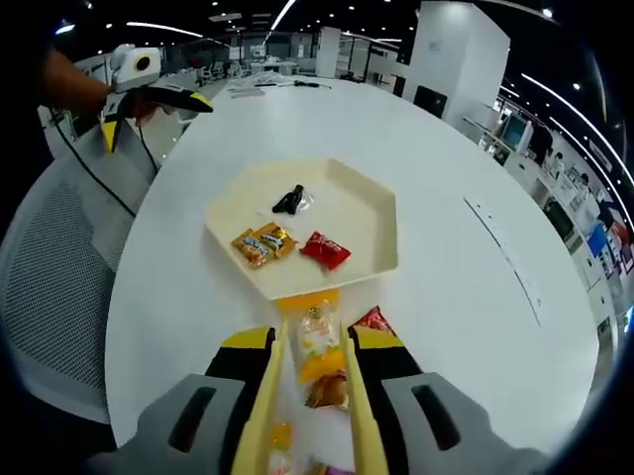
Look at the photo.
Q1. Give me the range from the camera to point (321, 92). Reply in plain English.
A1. It's about 0.820 m away.

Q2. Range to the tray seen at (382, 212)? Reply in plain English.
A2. 0.248 m or so.

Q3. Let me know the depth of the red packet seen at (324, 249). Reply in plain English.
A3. It's about 0.203 m away.

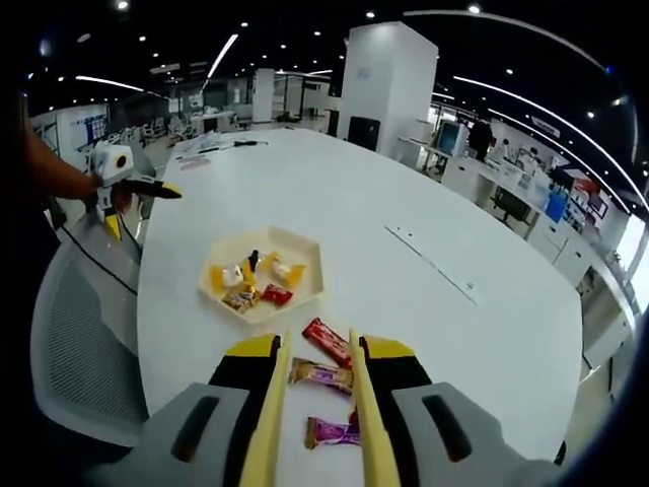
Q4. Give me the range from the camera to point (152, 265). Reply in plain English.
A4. It's about 0.340 m away.

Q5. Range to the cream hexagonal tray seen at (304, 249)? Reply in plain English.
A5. 0.403 m or so.

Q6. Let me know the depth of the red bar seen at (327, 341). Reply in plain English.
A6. It's about 0.266 m away.

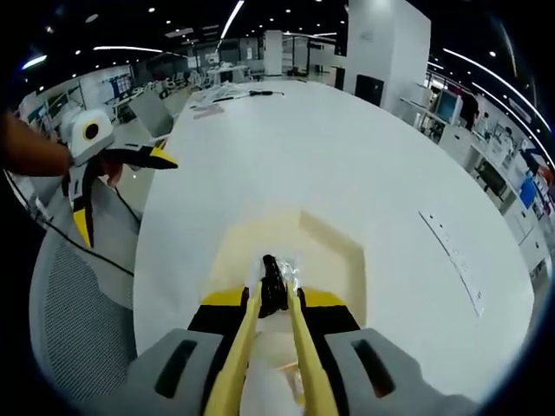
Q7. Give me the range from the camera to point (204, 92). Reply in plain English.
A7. It's about 1.047 m away.

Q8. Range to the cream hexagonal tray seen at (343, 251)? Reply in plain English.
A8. 0.247 m or so.

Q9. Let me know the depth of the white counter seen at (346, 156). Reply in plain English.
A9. It's about 0.456 m away.

